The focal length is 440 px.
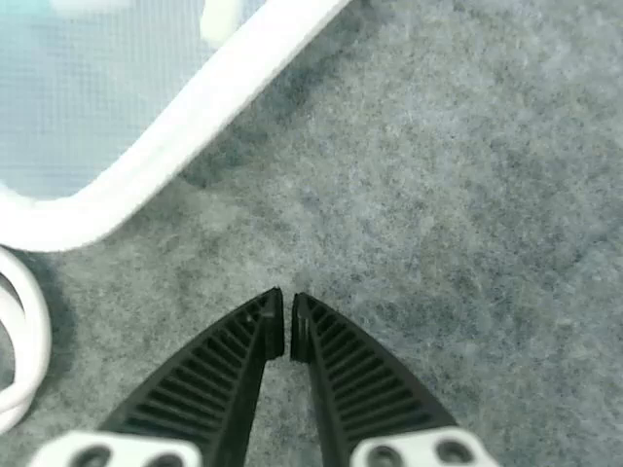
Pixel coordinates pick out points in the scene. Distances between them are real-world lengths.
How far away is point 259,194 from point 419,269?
58 millimetres

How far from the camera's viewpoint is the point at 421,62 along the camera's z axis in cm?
15.2

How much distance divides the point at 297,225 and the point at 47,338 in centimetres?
8.1

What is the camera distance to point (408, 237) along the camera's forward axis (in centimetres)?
14.5

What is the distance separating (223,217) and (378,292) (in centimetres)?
5.6

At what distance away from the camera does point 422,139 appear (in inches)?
5.87

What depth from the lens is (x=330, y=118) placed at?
148mm

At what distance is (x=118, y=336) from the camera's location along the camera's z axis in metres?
0.13

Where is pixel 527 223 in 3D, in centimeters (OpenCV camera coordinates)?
(7.0, -0.4, 14.9)

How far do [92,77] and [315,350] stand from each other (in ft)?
0.37

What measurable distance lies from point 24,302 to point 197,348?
62 mm

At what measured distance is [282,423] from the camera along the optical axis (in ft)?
0.45

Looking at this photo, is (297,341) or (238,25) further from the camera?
(238,25)

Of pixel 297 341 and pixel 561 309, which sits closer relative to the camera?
pixel 297 341

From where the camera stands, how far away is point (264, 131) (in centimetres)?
14.6

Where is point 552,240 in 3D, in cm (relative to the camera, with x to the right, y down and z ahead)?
(7.8, 0.2, 14.9)

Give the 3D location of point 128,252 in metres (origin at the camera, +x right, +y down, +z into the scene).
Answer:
(-0.060, 0.006, 0.138)

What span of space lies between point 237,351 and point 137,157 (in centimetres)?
6.5

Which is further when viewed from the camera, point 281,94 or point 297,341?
point 281,94

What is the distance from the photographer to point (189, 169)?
143mm

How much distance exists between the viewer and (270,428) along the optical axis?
137 millimetres
